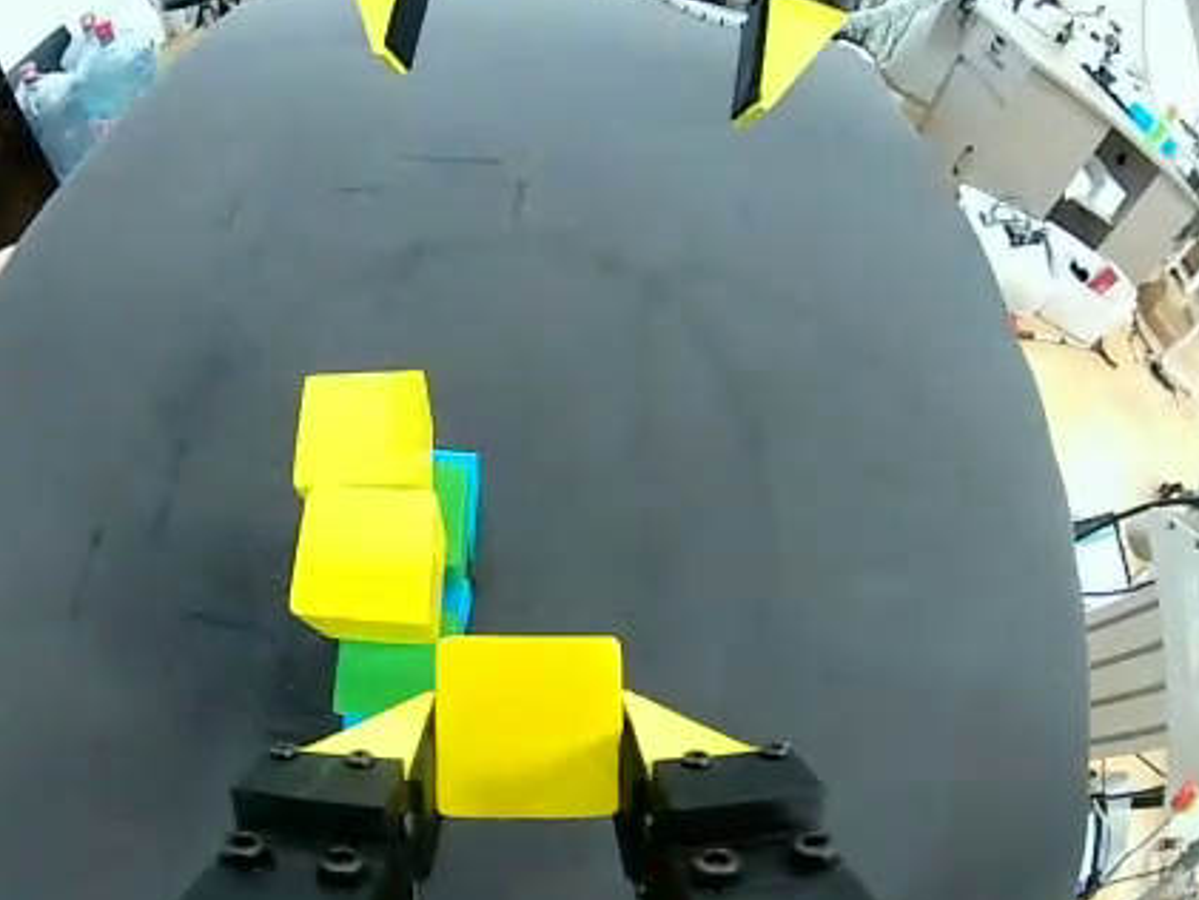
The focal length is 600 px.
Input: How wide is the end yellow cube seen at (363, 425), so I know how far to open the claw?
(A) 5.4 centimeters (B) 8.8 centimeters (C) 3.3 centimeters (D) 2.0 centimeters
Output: C
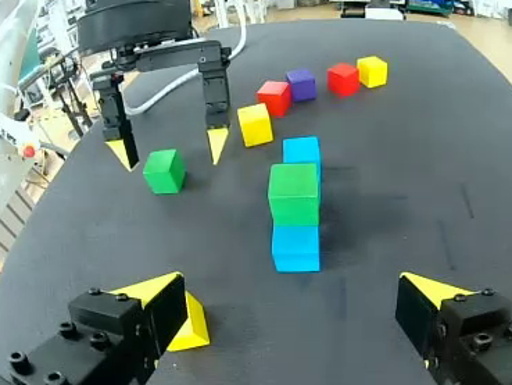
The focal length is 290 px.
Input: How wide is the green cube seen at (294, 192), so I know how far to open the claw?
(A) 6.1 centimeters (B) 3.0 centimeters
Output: B
